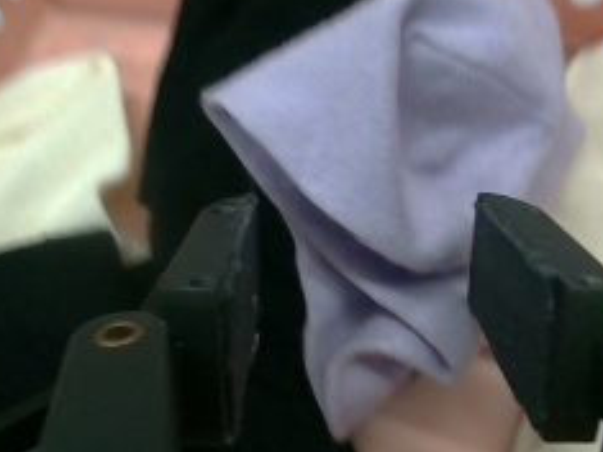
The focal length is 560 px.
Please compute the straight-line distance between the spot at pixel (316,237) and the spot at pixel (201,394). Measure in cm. 4.3 centimetres
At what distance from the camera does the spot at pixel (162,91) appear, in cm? 15.8 centimetres
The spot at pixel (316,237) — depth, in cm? 11.0 centimetres
